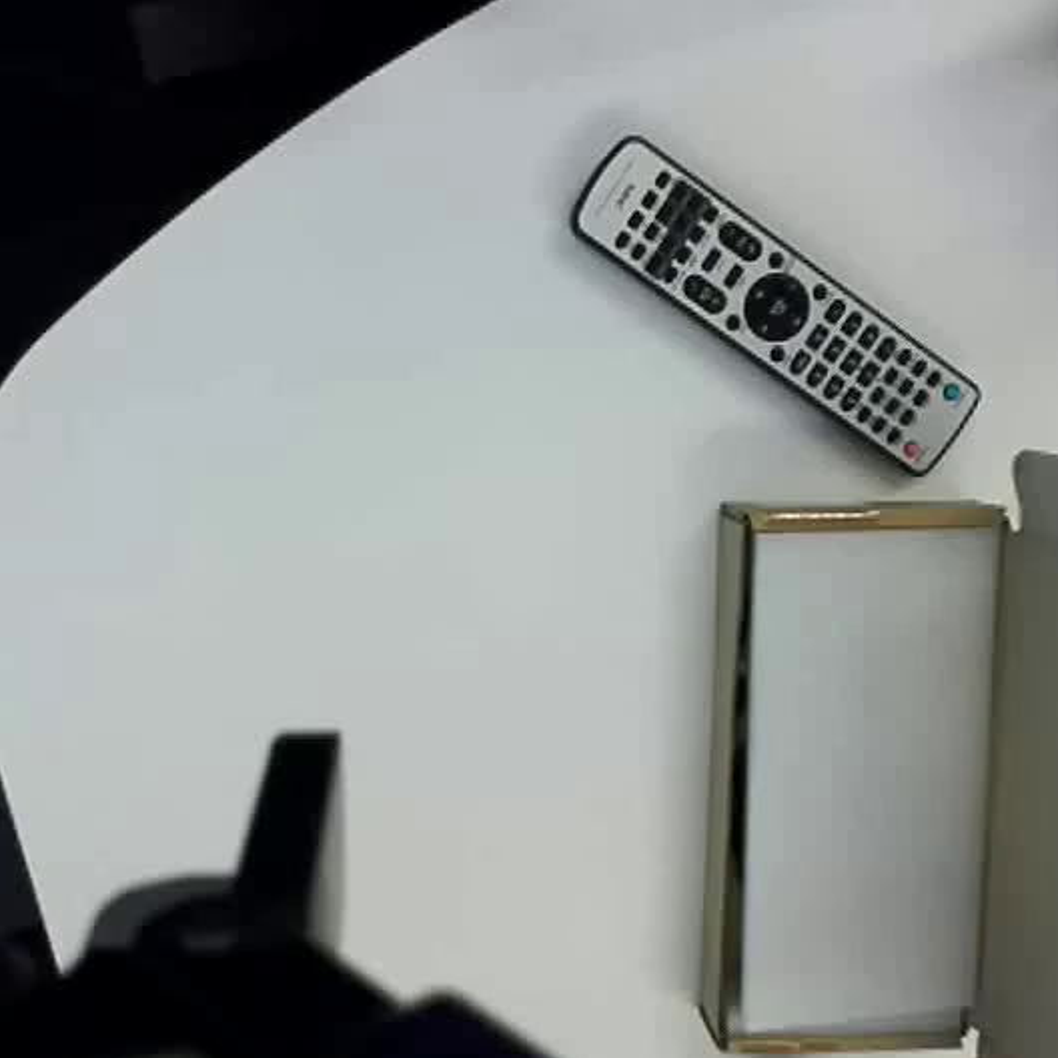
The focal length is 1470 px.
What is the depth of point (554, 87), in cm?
65.3
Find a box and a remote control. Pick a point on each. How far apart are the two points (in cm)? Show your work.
Box: pixel (940, 638), depth ~ 67.0 cm
Remote control: pixel (656, 217), depth ~ 64.9 cm
Gap in the image plane ~ 22.8 cm
Depth gap = 67.0 - 64.9 = 2.1 cm
Straight-line distance = sqrt(gap in the image plane**2 + depth gap**2) = sqrt(22.8**2 + 2.1**2) = 22.9 cm
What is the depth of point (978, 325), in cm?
69.2
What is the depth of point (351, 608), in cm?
69.1
